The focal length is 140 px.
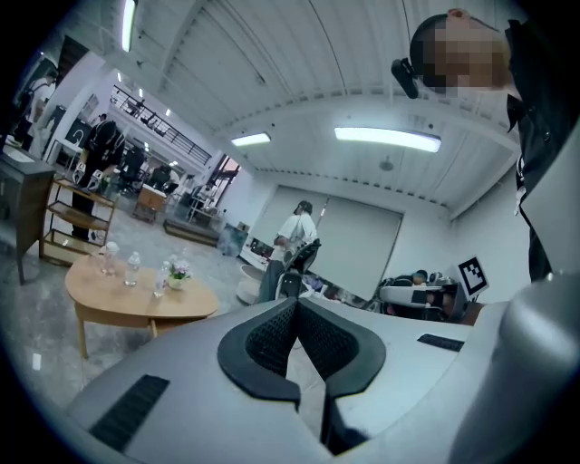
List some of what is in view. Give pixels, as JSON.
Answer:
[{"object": "table", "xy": [119, 304]}]

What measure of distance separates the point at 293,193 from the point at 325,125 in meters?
2.181

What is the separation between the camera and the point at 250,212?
162.90 inches

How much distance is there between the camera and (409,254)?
2.113 m

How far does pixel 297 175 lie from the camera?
3.685 metres

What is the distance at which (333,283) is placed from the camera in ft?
9.066

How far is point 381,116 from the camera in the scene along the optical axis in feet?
3.996

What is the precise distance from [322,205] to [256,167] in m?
2.591

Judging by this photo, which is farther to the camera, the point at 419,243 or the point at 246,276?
the point at 419,243

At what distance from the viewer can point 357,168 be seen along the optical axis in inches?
94.25

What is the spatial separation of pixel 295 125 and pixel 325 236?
2.336 meters

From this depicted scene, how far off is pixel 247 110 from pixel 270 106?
534mm

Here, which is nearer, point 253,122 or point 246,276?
point 246,276

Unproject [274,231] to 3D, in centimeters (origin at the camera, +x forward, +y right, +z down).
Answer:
(373.8, -52.1, 4.6)

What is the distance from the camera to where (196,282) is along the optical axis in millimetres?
958

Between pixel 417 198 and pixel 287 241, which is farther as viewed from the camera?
pixel 417 198

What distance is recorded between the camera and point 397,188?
2307mm

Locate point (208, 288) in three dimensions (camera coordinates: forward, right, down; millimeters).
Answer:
(982, -695, 486)
